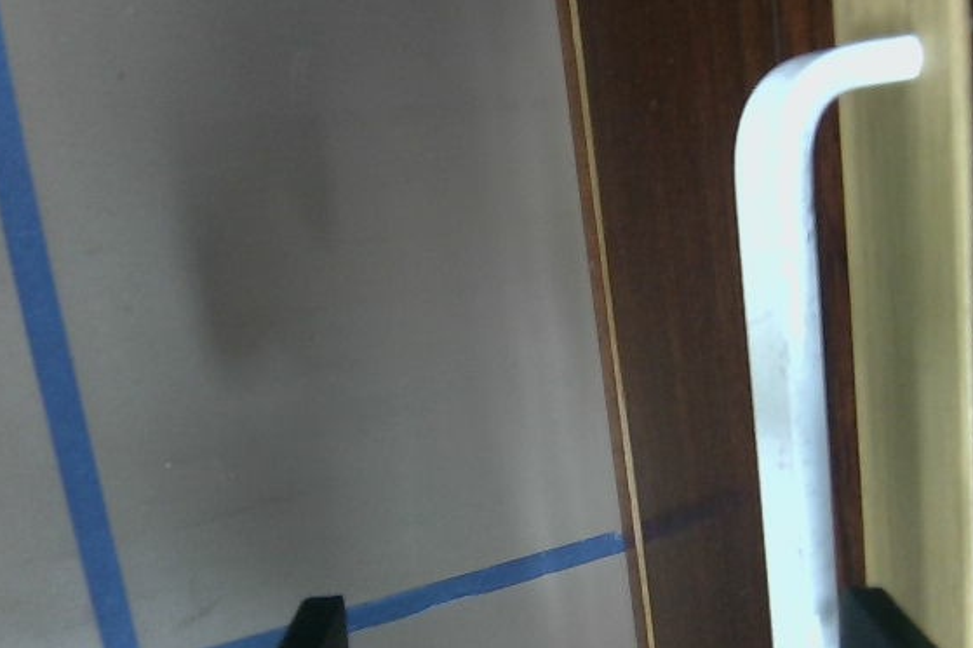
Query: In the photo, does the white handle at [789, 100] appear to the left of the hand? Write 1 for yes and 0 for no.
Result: 0
